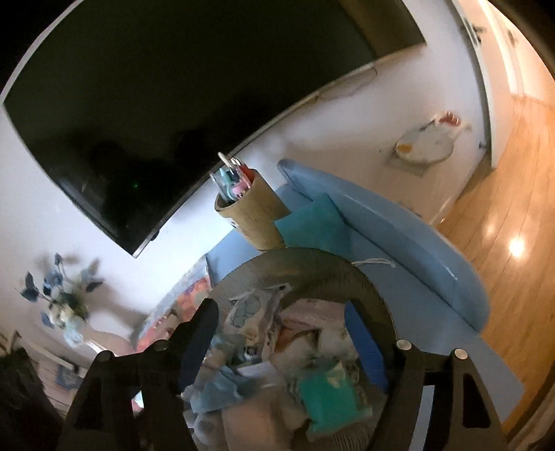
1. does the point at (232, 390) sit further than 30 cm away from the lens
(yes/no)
No
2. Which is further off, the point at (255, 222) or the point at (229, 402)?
The point at (255, 222), I'd say.
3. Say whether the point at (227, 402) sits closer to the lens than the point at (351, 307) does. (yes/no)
No
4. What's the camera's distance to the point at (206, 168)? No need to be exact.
The depth is 32 cm.
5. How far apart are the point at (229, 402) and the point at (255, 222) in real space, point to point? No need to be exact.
That's roughly 26 cm.
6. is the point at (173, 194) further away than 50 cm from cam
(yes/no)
No
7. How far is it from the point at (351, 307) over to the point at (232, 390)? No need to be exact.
approx 16 cm
